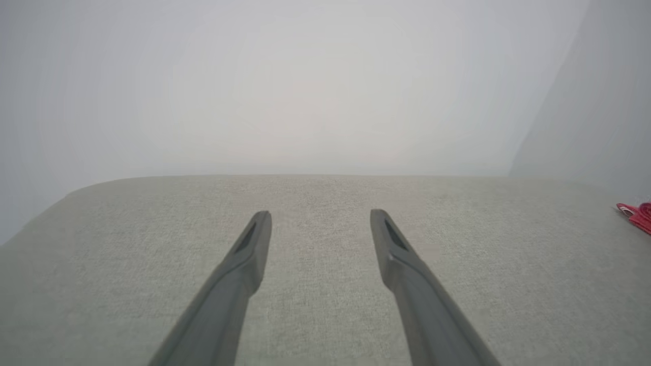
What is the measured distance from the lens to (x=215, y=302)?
0.203 ft

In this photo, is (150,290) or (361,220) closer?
(150,290)

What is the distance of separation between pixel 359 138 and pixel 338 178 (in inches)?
8.33

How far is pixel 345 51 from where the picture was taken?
19.65 inches

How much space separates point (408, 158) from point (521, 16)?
0.388m

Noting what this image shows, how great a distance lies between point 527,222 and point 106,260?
50.4cm

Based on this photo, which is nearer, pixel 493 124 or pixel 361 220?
pixel 361 220

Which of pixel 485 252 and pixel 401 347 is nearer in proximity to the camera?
pixel 401 347

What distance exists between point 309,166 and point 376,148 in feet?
0.563

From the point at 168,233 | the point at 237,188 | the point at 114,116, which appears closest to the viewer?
the point at 168,233

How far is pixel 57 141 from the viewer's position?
1.637 feet

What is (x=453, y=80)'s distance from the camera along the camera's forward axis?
0.564 metres

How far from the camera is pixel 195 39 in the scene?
448mm

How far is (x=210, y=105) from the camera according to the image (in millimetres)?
512

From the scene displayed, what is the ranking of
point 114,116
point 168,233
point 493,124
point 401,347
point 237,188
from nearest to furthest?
1. point 401,347
2. point 168,233
3. point 237,188
4. point 114,116
5. point 493,124

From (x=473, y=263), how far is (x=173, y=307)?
0.941 ft

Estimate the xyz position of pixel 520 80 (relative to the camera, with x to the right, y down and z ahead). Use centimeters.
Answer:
(48.2, -23.6, 58.8)

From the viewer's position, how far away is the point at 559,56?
0.569 meters

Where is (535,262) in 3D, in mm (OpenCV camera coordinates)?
(236, 95, 267)

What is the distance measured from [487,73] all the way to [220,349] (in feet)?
2.334

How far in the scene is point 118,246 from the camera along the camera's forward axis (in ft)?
0.838

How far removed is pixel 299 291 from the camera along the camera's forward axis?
0.718ft

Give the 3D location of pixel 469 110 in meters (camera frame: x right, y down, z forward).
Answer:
(0.363, -0.165, 0.609)
